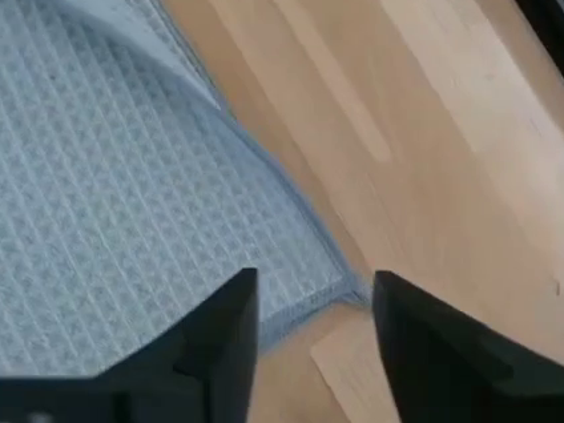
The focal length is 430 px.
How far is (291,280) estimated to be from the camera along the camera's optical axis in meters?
0.189

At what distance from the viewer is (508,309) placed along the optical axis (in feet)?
0.732

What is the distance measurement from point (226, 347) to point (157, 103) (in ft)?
0.483

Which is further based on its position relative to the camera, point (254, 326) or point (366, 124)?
point (366, 124)

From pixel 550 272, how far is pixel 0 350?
26.4 centimetres

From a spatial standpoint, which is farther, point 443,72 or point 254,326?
point 443,72

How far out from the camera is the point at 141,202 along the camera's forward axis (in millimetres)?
176

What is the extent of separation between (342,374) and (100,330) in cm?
10.1

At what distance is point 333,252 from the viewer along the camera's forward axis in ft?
0.651

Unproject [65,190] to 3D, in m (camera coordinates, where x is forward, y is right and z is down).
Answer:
(0.168, -0.085, -0.008)

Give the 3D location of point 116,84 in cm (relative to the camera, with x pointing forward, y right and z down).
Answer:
(18.5, -7.1, -5.4)

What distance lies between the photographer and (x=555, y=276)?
23.8 centimetres

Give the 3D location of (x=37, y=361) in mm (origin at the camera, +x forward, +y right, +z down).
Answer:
(151, -87, 53)

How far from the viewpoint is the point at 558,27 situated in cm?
28.4

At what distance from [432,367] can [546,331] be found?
198mm

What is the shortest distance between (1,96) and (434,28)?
0.738 ft

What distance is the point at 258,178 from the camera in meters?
0.195

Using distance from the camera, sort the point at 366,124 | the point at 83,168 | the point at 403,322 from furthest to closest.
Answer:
the point at 366,124, the point at 83,168, the point at 403,322

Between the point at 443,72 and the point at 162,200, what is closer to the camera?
the point at 162,200

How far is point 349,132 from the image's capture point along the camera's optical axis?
8.55 inches

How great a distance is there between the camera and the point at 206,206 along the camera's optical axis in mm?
185

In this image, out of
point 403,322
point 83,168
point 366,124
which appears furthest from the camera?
point 366,124
